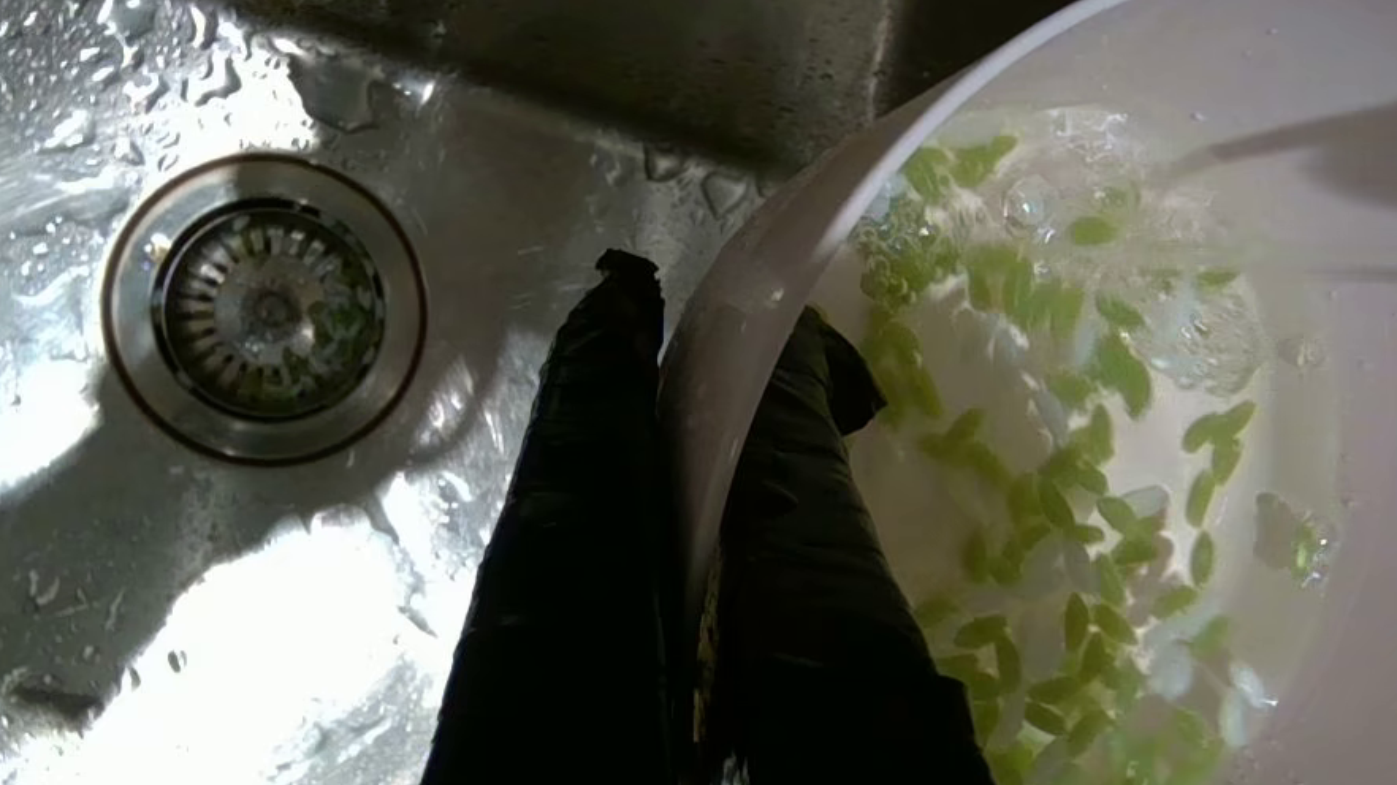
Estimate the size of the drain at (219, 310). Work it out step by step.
Actual size ≈ 12.2 cm
Edge pixels: (105, 310), (423, 310)
Apparent size = 423 - 105 = 318 px
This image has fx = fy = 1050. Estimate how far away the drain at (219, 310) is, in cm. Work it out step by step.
Distance from the camera = focal length * actual size / apparent size = 1050 * 12.2 / 318 = 40.3 cm
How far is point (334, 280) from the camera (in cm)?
42.6
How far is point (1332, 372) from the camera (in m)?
0.179
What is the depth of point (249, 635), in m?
0.417
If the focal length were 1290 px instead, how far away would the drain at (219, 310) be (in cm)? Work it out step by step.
Distance from the camera = focal length * actual size / apparent size = 1290 * 12.2 / 318 = 49.5 cm
